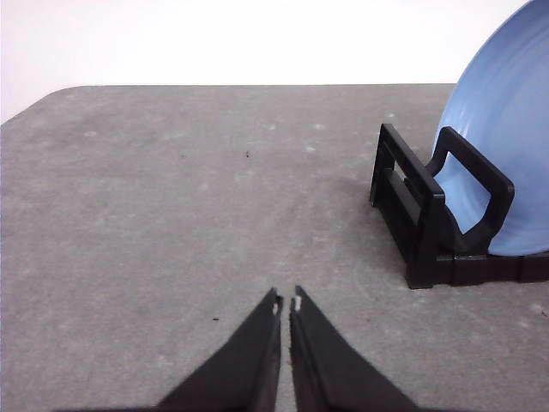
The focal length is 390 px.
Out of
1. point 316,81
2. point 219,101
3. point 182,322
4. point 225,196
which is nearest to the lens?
point 182,322

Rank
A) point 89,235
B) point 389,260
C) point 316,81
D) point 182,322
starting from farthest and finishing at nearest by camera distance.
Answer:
1. point 316,81
2. point 89,235
3. point 389,260
4. point 182,322

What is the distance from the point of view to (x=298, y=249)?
317 millimetres

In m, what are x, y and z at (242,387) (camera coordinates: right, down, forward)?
(-0.008, 0.034, 0.073)

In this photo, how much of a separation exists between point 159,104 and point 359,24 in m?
0.348

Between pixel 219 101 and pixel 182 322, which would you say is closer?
pixel 182 322

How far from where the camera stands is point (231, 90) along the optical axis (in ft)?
2.207

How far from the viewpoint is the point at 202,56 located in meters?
0.666

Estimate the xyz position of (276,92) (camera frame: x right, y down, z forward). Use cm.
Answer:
(-1.5, -19.3, 66.6)

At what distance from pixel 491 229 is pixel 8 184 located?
451mm

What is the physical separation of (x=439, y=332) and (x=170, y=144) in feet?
1.222

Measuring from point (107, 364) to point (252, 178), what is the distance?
0.230 metres

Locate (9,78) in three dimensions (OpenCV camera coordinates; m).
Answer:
(-0.484, -0.222, 0.683)

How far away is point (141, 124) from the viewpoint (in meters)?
0.543

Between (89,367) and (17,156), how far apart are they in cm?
34.2

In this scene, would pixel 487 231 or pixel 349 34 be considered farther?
pixel 349 34

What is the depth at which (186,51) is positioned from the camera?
2.174 feet

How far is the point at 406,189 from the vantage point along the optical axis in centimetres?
31.5

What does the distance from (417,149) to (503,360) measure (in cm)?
28.9

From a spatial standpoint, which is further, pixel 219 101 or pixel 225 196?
pixel 219 101

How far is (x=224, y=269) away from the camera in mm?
297

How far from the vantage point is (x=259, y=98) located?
63.9 cm

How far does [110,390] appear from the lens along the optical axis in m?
0.216
